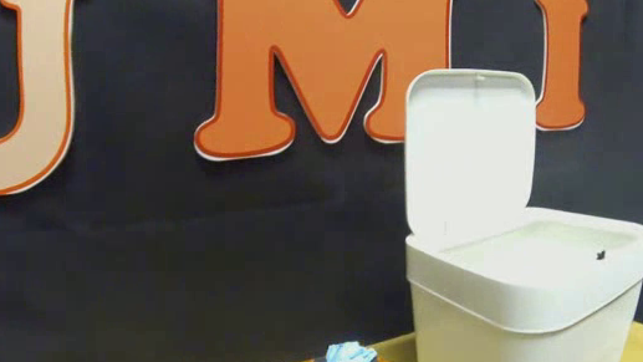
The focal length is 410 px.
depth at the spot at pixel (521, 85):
43.2 centimeters
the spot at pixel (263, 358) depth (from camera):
49.3 centimeters
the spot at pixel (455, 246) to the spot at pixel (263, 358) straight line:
31.9 centimeters
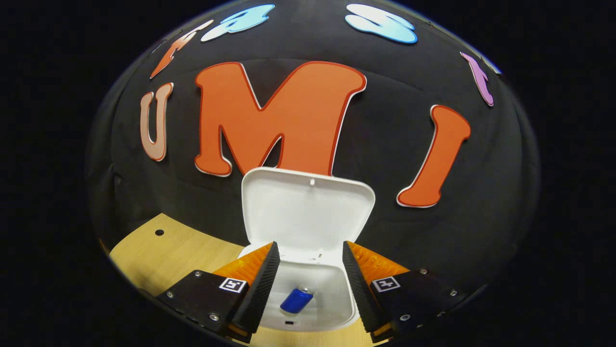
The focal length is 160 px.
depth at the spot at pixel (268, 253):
11.4 centimeters
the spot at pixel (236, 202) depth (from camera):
35.8 centimeters
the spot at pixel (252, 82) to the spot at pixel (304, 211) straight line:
27.0 centimeters
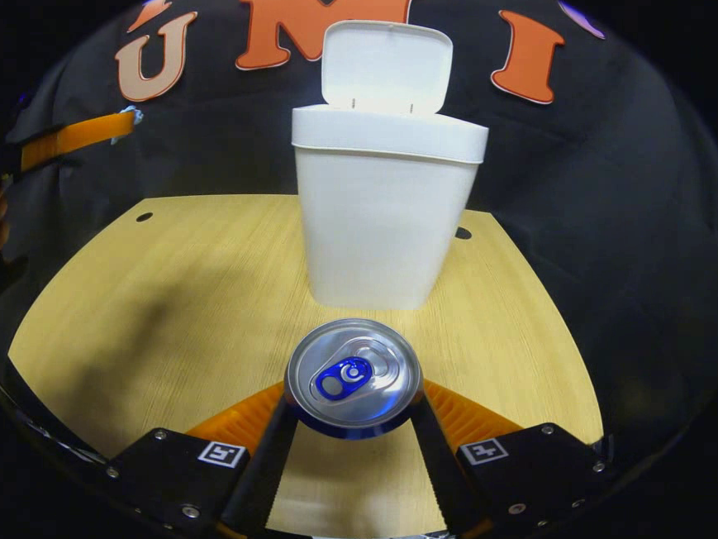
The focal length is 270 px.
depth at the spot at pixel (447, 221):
23.5 centimeters
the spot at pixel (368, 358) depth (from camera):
9.8 centimeters
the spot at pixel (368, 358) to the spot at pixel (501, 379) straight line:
23.8 centimeters
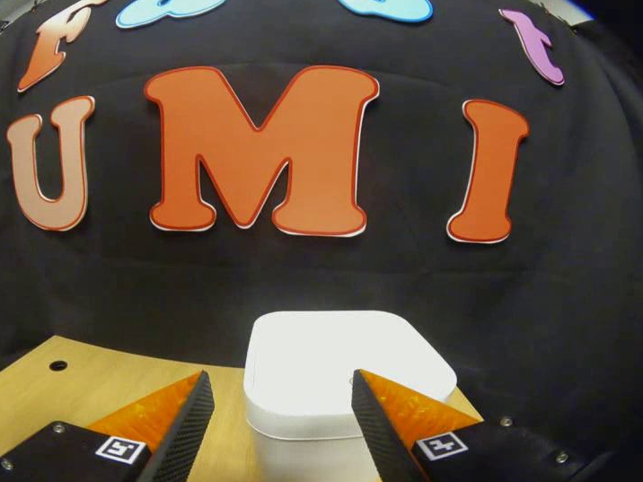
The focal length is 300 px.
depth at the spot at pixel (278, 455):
19.7 centimeters
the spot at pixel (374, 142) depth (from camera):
40.3 centimeters
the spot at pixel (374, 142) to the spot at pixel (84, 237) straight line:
54.2 centimeters
